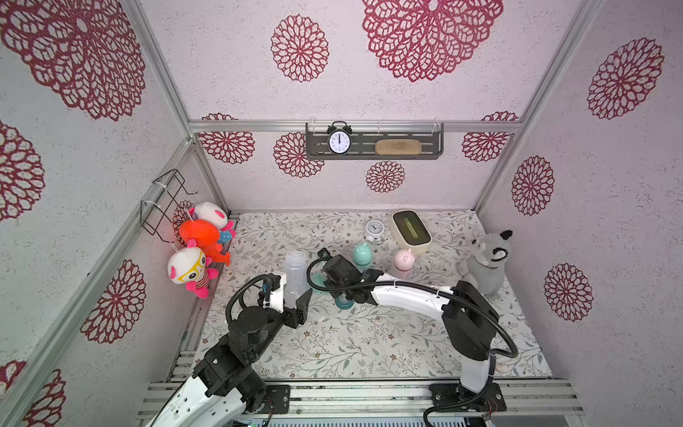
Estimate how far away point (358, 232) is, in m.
1.160
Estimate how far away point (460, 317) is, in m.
0.471
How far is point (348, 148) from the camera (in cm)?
91.6
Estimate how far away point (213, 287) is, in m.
1.008
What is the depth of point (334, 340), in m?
0.868
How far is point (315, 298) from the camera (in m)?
0.968
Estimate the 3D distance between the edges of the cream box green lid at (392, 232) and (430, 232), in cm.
15.2
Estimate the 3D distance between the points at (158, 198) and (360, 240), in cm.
73.0
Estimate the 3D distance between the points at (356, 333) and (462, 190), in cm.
79.6
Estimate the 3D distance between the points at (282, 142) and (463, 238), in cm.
85.0
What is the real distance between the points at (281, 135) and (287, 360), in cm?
78.7
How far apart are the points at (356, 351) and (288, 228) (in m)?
0.594
